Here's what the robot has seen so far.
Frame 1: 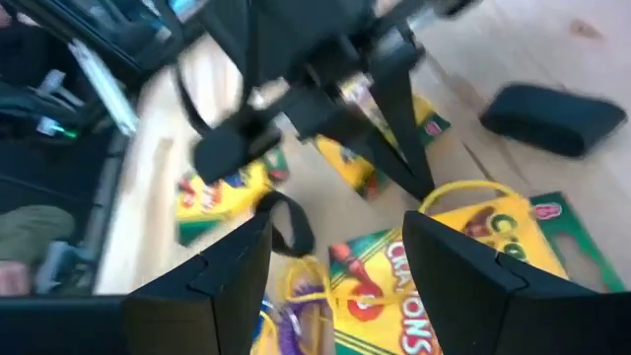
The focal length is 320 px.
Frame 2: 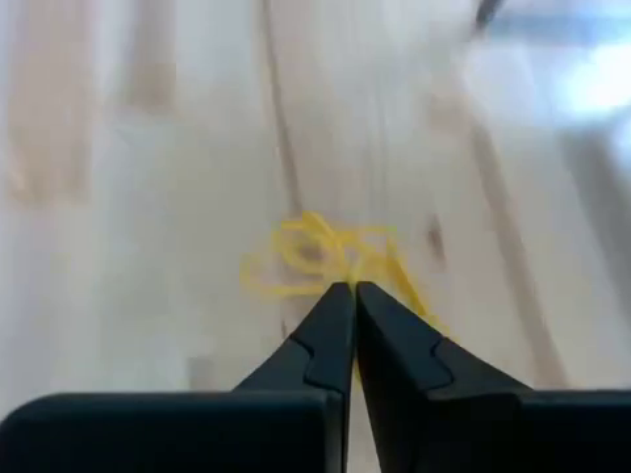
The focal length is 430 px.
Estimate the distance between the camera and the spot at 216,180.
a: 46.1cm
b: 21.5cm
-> b
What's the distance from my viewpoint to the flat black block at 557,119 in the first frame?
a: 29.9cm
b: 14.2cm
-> b
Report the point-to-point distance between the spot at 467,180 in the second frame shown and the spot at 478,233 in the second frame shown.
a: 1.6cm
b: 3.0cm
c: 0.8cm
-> b
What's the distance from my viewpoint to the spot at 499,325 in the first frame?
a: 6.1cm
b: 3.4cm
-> a
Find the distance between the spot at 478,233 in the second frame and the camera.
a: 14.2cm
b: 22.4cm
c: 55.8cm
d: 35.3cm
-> b
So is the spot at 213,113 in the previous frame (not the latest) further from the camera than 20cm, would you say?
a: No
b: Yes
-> b
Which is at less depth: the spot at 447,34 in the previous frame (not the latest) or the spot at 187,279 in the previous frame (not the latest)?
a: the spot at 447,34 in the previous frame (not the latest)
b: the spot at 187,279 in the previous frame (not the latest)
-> b
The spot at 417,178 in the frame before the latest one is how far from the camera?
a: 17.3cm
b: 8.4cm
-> a
